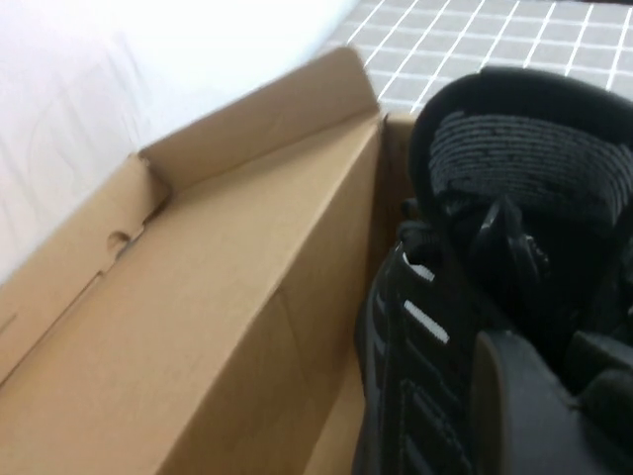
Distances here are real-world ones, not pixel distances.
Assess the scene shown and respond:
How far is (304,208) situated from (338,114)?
0.256 ft

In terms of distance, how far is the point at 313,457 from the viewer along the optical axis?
0.328m

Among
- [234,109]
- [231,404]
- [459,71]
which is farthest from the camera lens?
[459,71]

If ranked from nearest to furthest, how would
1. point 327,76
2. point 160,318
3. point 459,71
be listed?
1. point 160,318
2. point 327,76
3. point 459,71

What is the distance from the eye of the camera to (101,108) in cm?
40.5

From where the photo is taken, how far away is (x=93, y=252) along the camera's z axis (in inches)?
15.64

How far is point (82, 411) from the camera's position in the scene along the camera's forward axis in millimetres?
262

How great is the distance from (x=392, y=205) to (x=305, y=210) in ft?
0.275

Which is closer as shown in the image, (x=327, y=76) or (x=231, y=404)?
(x=231, y=404)

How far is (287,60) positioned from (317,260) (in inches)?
15.27

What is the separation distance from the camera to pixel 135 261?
0.381 meters

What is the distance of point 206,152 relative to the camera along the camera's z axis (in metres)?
0.410

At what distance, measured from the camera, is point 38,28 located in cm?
35.1

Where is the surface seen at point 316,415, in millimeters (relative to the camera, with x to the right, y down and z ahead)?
(2, 89, 325)

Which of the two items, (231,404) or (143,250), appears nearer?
(231,404)

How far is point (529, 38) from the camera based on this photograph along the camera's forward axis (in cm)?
63.9

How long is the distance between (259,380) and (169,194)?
0.227 m

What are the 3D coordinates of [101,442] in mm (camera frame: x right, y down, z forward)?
(-81, 73, 231)

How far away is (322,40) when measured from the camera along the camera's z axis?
686mm

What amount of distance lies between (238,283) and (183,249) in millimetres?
87

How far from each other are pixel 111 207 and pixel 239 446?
0.223 m

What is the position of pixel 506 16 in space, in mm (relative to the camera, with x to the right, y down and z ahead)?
(218, -264, 680)

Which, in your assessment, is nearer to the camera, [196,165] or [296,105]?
[296,105]
